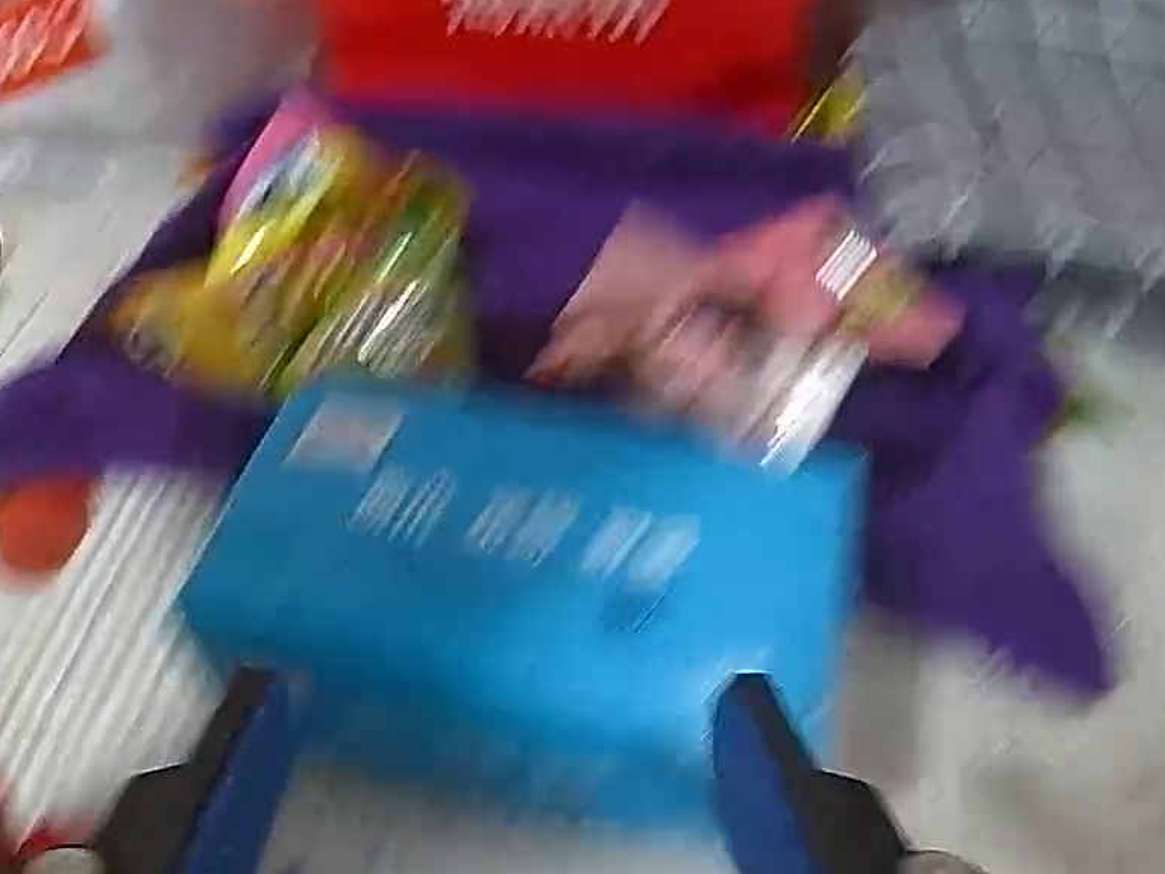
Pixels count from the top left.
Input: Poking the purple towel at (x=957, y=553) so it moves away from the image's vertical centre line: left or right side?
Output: left
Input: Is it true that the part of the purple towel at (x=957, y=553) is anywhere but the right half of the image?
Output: no
